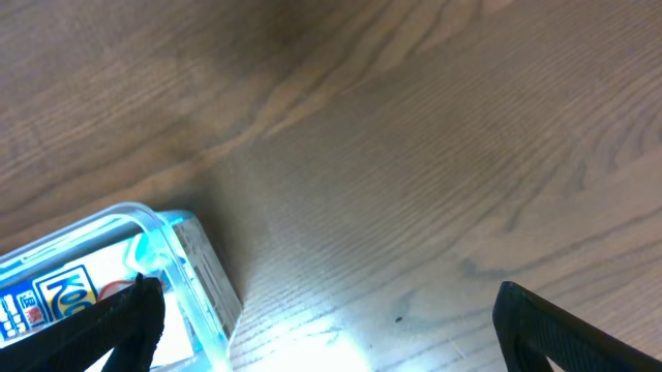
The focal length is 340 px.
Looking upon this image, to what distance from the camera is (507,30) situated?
0.30 metres

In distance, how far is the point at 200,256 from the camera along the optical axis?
9.99 inches

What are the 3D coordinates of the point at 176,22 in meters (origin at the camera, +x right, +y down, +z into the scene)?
(-0.131, -0.141, 0.288)

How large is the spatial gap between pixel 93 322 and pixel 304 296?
23.8 cm

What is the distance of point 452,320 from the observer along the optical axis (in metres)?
0.30

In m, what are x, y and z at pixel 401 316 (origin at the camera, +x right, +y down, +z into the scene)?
(0.066, 0.118, 0.297)

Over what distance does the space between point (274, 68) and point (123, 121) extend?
0.14 metres

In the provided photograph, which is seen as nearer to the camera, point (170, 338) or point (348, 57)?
point (170, 338)

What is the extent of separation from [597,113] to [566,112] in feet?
0.10

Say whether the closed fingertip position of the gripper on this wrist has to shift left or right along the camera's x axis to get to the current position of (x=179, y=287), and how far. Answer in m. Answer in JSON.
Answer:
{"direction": "left", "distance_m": 0.092}

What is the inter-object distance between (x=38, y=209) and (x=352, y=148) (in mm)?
275

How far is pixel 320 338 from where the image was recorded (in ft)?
0.97

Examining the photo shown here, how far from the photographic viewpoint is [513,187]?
0.30 metres

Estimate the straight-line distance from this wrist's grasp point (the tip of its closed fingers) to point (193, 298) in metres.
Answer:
0.15

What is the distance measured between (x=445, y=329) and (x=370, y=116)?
201mm

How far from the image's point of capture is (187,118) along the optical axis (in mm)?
289

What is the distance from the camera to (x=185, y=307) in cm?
20.6

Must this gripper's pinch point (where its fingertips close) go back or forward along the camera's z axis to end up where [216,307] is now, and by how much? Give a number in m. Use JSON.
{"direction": "forward", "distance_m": 0.141}

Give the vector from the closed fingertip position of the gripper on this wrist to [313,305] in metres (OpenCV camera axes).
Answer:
(-0.012, 0.071, 0.200)

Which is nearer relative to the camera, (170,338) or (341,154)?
(170,338)

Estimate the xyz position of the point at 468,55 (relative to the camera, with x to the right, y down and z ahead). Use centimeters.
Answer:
(12.4, -11.5, 29.6)

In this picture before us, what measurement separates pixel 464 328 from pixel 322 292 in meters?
0.13

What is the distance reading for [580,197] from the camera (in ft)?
0.99

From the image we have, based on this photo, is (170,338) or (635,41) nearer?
(170,338)

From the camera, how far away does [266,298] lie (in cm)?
29.3
